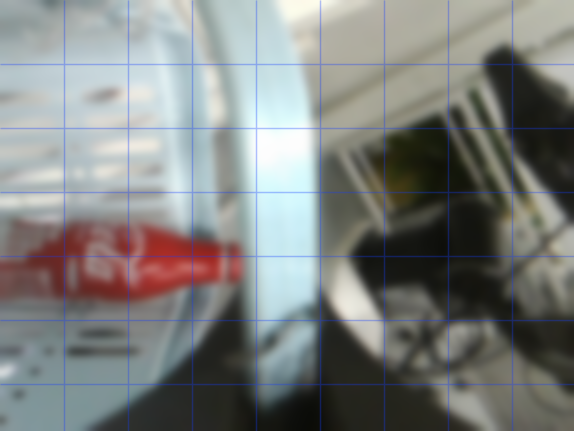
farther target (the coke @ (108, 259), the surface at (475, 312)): surface at (475, 312)
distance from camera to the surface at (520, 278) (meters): 0.46
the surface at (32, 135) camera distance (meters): 0.30
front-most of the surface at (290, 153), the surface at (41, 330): surface at (290, 153)
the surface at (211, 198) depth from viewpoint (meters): 0.33
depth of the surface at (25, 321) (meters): 0.31
